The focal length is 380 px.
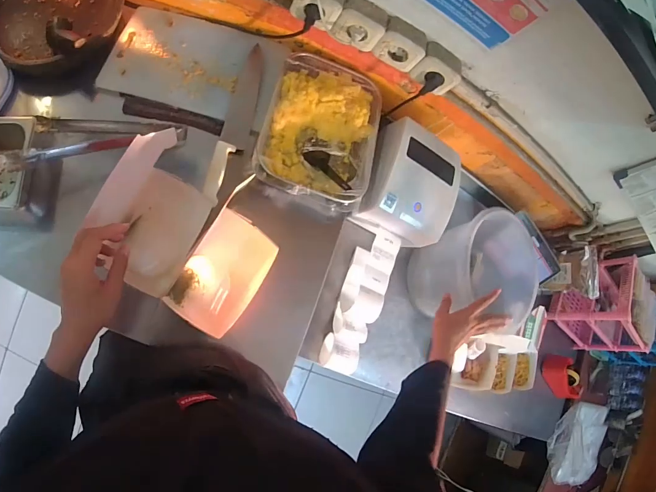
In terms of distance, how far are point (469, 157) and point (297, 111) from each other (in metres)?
0.479

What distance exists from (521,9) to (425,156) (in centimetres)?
36.0

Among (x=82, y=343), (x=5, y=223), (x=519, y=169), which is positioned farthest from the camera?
(x=519, y=169)

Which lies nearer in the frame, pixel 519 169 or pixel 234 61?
pixel 234 61

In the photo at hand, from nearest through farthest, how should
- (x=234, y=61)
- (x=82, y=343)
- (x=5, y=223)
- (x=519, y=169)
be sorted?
(x=82, y=343) < (x=5, y=223) < (x=234, y=61) < (x=519, y=169)

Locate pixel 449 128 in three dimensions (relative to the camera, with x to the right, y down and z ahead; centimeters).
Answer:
(30.3, -27.7, 85.2)

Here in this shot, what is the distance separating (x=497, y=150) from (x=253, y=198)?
1.989 feet

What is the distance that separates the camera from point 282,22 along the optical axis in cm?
66.7

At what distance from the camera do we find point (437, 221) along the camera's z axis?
0.775 meters

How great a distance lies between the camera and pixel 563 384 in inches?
41.56

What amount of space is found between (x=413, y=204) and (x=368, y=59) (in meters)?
0.315

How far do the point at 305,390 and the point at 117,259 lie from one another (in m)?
1.229

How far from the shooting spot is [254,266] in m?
0.607

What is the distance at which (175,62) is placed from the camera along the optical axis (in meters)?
0.644

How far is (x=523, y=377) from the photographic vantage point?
101.7 centimetres

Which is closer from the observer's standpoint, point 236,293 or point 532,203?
point 236,293

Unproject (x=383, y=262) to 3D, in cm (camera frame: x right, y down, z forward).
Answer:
(11.5, 3.2, 77.0)

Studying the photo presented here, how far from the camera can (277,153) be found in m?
0.681

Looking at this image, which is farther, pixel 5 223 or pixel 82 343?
pixel 5 223

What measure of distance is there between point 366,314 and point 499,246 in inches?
18.32

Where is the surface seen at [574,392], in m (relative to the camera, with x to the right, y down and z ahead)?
(0.911, 0.491, 1.063)

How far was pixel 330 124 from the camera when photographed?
2.372ft

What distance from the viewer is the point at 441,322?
2.106 ft
